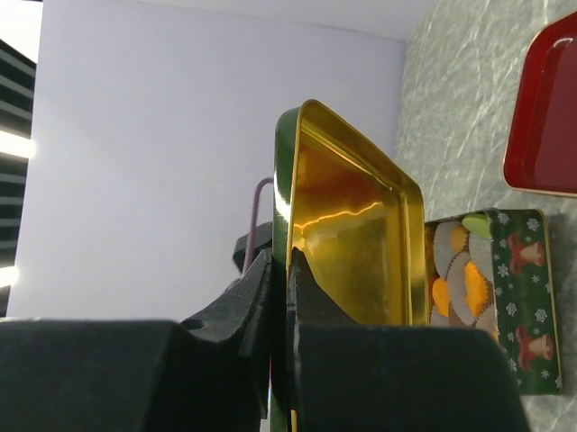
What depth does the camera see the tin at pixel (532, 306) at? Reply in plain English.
The tin at pixel (532, 306) sits about 316mm away.
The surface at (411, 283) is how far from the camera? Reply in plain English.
Roughly 246mm from the viewpoint.
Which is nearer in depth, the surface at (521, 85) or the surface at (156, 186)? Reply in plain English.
Looks like the surface at (521, 85).
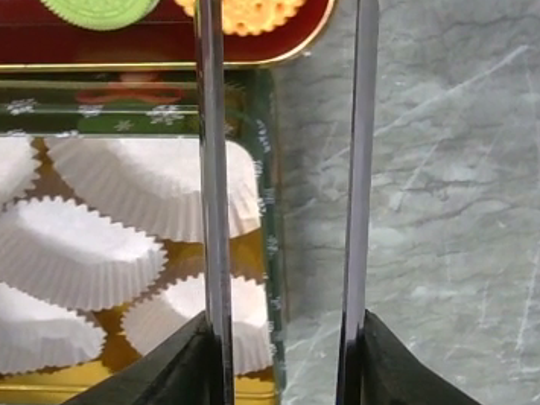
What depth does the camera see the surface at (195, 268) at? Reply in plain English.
The surface at (195, 268) sits about 262mm away.
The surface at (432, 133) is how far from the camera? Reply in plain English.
Roughly 242mm from the viewpoint.
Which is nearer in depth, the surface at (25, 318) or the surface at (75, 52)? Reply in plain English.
Looks like the surface at (75, 52).
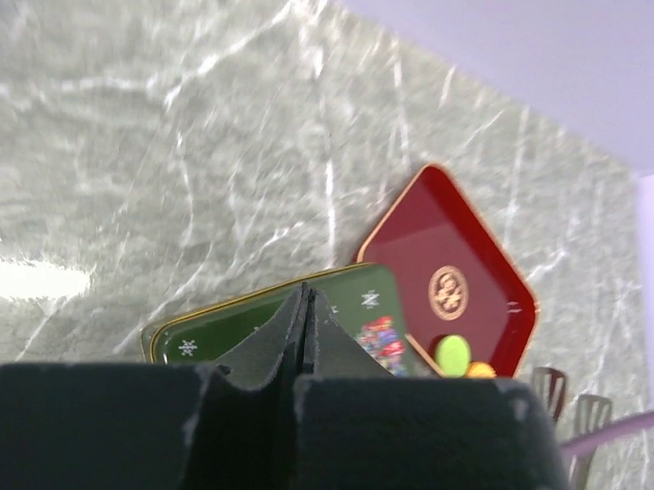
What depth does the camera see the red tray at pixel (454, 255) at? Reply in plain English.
The red tray at pixel (454, 255) sits about 441mm away.
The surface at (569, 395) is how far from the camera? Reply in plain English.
Roughly 528mm from the viewpoint.
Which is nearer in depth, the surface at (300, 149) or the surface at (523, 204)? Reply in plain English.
Looks like the surface at (300, 149).
